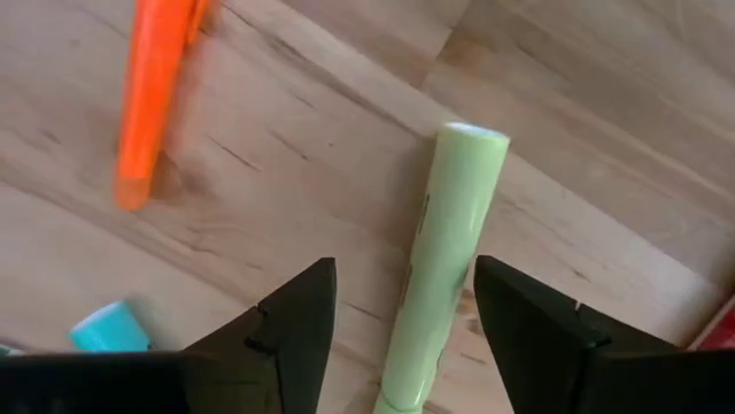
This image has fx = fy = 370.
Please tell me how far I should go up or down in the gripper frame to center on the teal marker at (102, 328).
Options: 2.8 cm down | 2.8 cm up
2.8 cm down
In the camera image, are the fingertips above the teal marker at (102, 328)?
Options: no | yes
yes
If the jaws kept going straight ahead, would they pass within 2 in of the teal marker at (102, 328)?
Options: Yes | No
No
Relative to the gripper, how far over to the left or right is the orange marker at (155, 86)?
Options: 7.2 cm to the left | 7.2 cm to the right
7.2 cm to the left
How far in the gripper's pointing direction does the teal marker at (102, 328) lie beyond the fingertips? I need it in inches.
0.3 in.
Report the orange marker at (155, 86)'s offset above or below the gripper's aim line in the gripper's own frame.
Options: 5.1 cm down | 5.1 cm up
5.1 cm up
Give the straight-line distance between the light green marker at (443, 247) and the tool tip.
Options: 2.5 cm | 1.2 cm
1.2 cm
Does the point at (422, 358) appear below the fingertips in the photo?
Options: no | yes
yes
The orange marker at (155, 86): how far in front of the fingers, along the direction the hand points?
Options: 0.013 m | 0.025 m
0.013 m
